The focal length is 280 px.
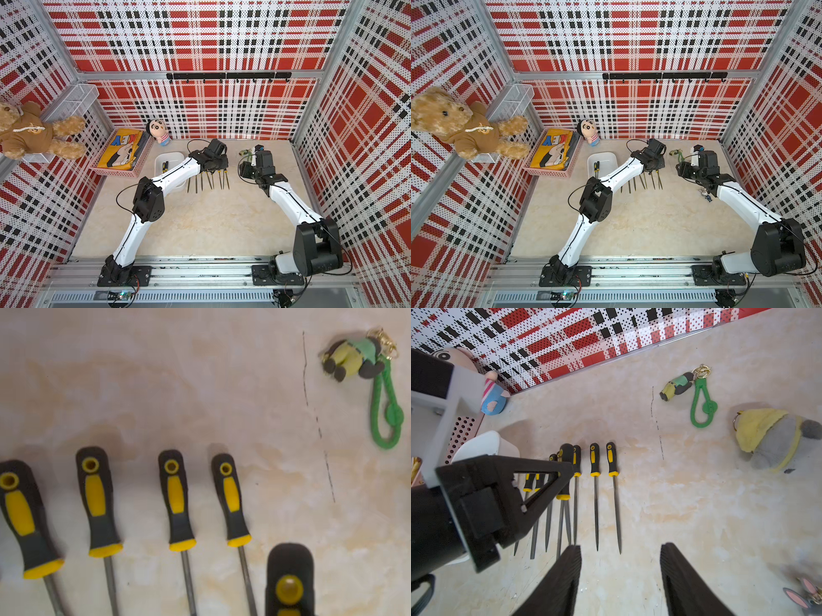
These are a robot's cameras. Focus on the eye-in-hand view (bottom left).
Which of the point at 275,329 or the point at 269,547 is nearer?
the point at 269,547

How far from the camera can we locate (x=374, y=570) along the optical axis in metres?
0.21

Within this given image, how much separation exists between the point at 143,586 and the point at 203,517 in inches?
2.12

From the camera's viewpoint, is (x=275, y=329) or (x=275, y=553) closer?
(x=275, y=553)

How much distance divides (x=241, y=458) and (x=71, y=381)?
0.12 m

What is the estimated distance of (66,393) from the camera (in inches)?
8.40

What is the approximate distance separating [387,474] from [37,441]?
0.881 feet

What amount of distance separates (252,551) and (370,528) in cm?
11.2

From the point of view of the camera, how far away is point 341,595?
0.21 m

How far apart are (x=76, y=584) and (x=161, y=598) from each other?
0.157ft

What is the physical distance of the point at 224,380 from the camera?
231 millimetres

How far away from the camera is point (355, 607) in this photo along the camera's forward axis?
207 mm

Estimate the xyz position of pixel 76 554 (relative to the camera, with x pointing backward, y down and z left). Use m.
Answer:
(-0.195, 0.052, 0.072)

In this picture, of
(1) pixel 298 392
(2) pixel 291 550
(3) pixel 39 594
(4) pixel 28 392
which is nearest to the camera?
(2) pixel 291 550

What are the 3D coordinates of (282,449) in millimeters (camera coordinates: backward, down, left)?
(-226, -10, -64)

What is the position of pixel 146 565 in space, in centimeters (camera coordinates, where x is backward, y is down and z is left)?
(-19.7, 6.3, 3.5)

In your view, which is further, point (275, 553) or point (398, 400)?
point (398, 400)

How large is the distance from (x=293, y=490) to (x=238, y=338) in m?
0.12

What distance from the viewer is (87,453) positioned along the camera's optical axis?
0.19 meters

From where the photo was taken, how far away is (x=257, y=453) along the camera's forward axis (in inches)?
8.74

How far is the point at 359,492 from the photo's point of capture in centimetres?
22.8

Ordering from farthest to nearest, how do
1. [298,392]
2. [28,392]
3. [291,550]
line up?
1. [298,392]
2. [28,392]
3. [291,550]

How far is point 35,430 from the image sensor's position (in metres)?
0.21
